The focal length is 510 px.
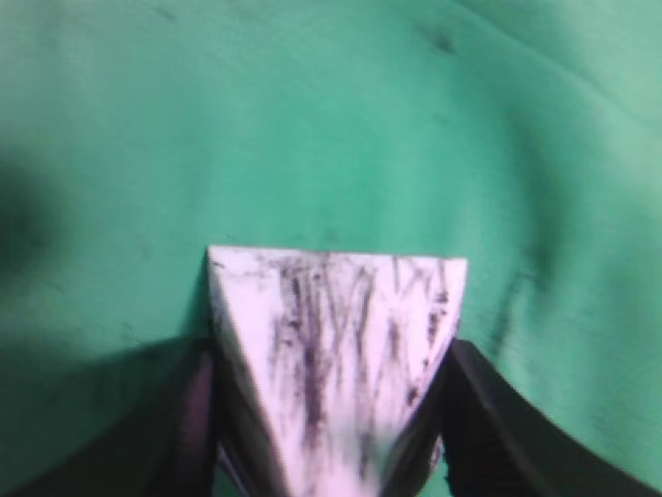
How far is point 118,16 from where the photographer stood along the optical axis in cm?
10.9

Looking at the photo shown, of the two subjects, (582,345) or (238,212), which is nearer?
(238,212)

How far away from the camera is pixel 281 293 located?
0.098m

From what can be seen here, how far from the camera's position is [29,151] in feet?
0.361

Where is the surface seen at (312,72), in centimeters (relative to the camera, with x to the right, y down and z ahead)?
(-0.5, -3.6, 11.6)

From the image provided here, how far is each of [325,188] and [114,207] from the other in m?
0.048

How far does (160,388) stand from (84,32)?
0.248 feet

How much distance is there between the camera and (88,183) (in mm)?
113

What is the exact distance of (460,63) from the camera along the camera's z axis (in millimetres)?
117

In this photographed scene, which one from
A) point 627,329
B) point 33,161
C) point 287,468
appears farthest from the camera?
point 627,329

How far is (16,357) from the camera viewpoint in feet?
0.372

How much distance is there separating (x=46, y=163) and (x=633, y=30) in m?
0.136

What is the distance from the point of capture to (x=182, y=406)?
0.086 meters

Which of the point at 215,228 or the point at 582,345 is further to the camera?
the point at 582,345

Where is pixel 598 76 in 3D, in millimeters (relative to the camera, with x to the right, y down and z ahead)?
(63, -37, 122)

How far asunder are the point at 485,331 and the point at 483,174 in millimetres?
44

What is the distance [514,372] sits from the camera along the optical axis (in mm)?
145

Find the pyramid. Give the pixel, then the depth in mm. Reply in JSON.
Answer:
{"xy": [337, 321], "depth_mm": 97}
